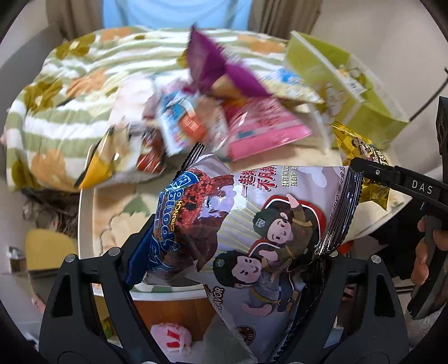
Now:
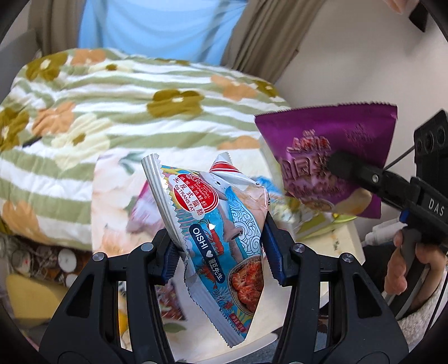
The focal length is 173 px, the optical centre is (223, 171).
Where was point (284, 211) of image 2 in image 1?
[310, 93]
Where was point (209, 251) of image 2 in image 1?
moved
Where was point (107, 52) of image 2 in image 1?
[133, 28]
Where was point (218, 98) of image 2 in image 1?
[247, 52]
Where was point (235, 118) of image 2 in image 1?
[265, 67]
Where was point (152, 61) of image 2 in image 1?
[178, 29]
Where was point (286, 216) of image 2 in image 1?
[314, 97]
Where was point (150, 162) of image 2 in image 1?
moved
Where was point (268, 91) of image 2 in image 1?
hidden
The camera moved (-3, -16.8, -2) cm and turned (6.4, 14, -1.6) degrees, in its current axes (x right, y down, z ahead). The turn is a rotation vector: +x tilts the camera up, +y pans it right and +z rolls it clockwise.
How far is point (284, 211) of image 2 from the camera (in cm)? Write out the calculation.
Match in image 1: (310, 93)
Lens distortion: too large to triangulate
Depth ≈ 29.6 cm
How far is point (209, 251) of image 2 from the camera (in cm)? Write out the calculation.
Match in image 1: it moved, so can't triangulate
Depth ≈ 8.2 cm
